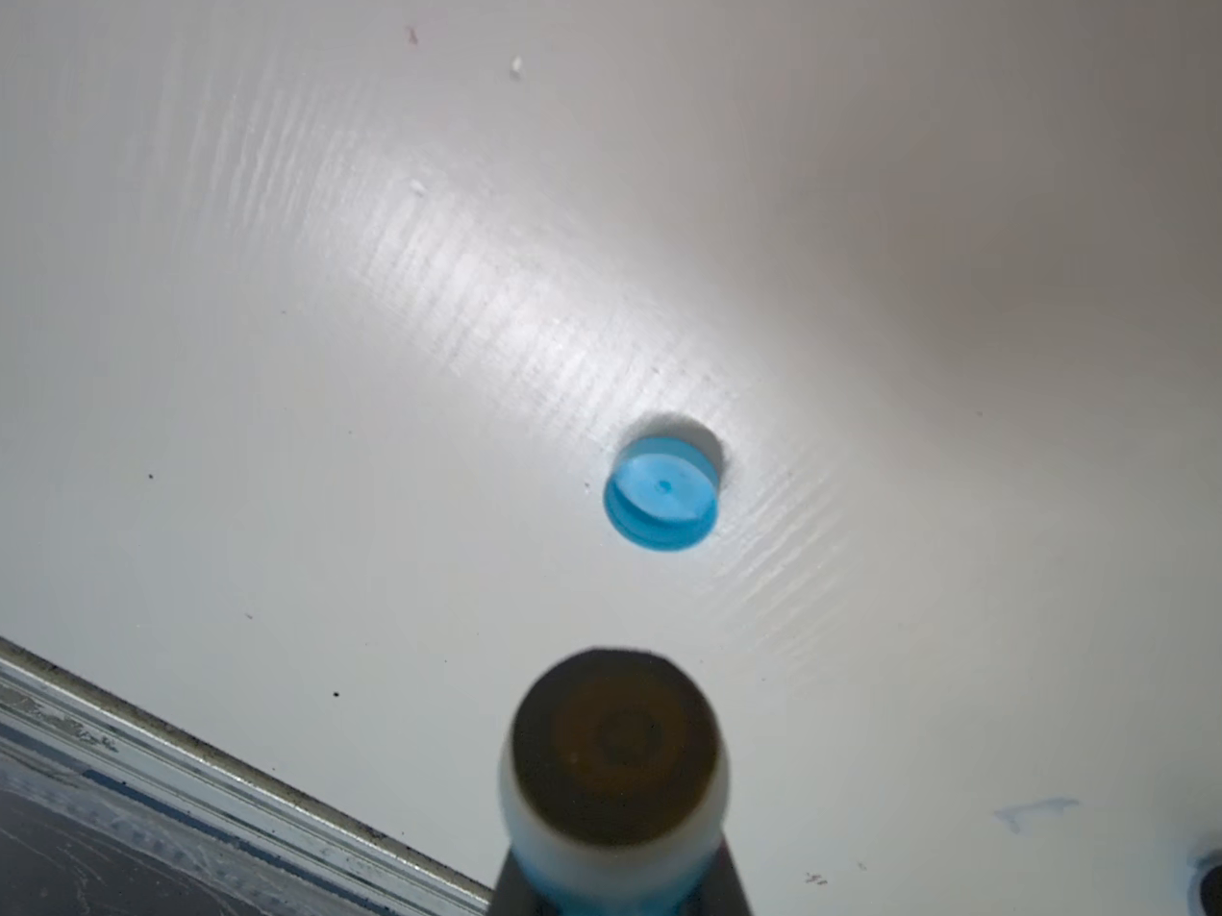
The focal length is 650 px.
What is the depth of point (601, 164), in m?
0.112
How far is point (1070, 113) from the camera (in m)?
0.098
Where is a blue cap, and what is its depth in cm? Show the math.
Pixel: (662, 482)
Opposite edges: (658, 550), (664, 437)
Size in the image = sqrt((664 - 658)^2 + (550 - 437)^2) = 113 px
True size: about 2.6 cm
Distance = focal length * true size / size in the image = 650 * 2.6 / 113 = 15.0 cm
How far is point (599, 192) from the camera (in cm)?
11.5
